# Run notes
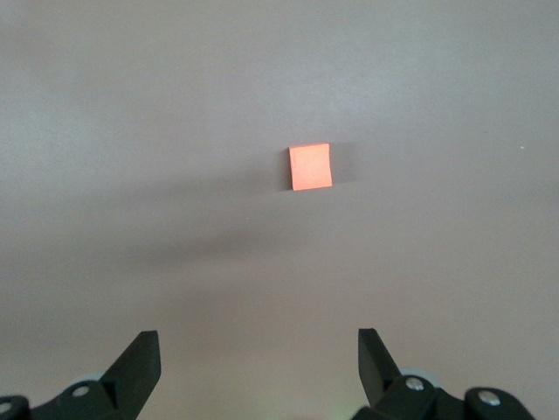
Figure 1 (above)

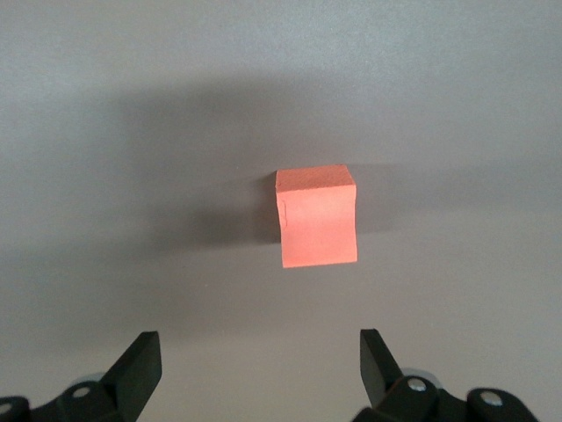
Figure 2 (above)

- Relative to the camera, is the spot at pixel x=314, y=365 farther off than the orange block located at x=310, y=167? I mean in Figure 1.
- yes
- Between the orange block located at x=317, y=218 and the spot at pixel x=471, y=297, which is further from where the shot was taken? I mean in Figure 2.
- the spot at pixel x=471, y=297
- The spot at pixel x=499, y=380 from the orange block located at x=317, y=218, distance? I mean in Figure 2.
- 333 millimetres
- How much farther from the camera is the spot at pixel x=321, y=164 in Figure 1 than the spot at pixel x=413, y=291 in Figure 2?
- 159 millimetres
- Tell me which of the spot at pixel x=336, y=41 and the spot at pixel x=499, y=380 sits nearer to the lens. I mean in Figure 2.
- the spot at pixel x=336, y=41
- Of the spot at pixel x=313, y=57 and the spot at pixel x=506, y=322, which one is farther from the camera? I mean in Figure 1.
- the spot at pixel x=506, y=322
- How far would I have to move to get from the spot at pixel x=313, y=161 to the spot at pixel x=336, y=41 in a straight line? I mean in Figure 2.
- 97 millimetres
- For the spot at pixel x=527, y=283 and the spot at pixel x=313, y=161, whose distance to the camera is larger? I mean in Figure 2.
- the spot at pixel x=527, y=283
